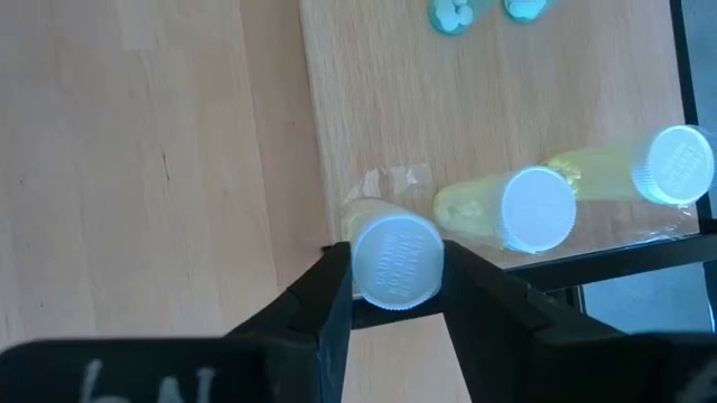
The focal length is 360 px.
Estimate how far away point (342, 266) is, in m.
0.086
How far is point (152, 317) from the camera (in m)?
0.288
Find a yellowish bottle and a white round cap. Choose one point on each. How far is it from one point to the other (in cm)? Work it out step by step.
Yellowish bottle: pixel (655, 168), depth ≈ 12.2 cm
White round cap: pixel (539, 206), depth ≈ 11.3 cm
Difference in the image plane ≈ 4.6 cm
Depth difference = 12.2 - 11.3 = 0.9 cm
Total distance = sqrt(difference in the image plane^2 + depth difference^2) = sqrt(4.6^2 + 0.9^2) = 4.7 cm
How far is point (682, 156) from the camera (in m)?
0.122
